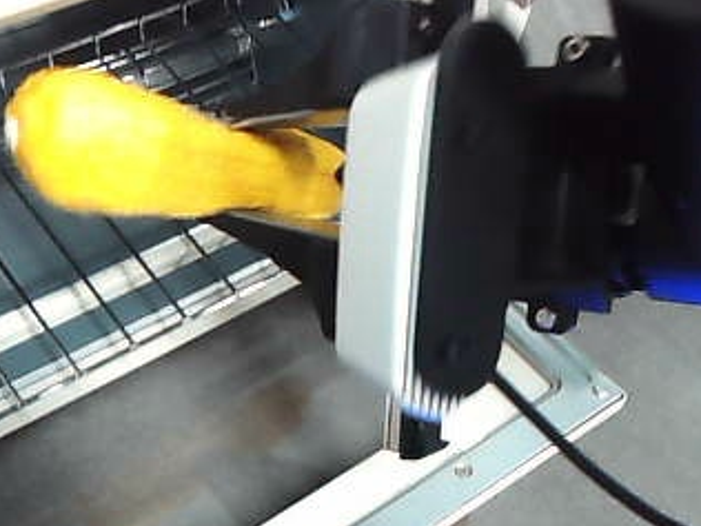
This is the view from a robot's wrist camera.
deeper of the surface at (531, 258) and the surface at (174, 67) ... The surface at (174, 67)
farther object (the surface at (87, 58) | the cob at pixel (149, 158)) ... The surface at (87, 58)
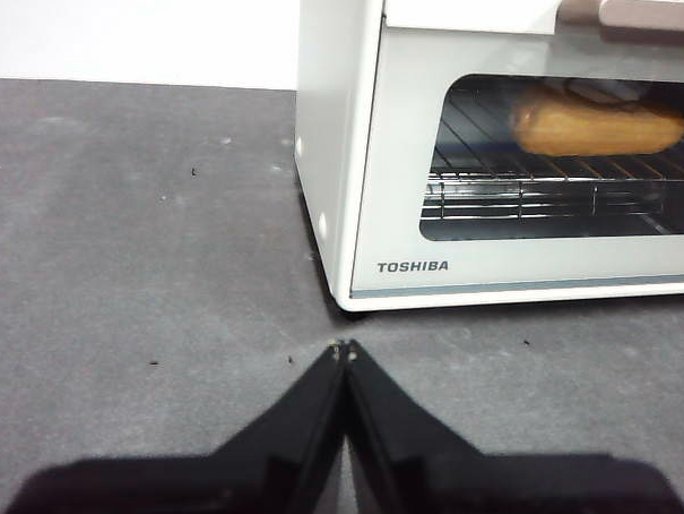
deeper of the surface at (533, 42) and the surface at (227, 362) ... The surface at (227, 362)
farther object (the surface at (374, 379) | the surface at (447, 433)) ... The surface at (374, 379)
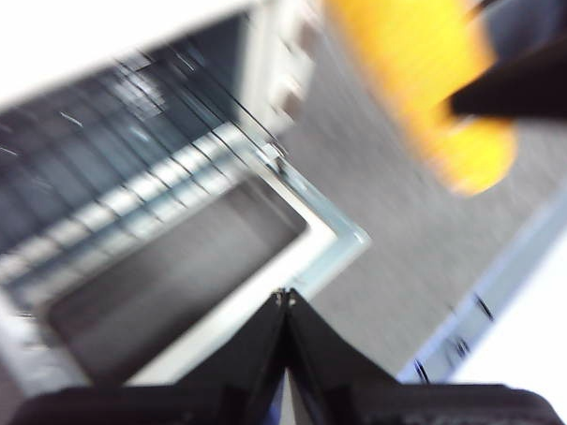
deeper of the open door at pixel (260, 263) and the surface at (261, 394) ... The open door at pixel (260, 263)
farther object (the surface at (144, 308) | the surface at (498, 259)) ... The surface at (498, 259)
